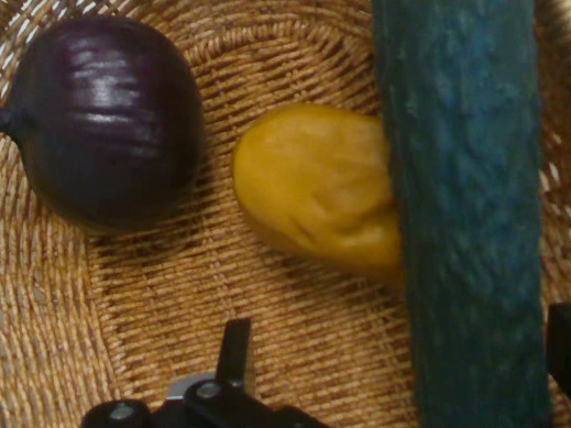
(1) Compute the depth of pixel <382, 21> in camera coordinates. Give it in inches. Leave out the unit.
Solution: 6.6
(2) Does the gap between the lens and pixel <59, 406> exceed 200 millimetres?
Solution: yes
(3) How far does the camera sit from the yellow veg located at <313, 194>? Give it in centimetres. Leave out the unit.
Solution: 20.8
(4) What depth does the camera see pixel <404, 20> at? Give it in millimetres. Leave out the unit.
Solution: 162
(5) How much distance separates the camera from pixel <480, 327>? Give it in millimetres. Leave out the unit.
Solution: 169
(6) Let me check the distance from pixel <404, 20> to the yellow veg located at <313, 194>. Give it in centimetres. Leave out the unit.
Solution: 6.4
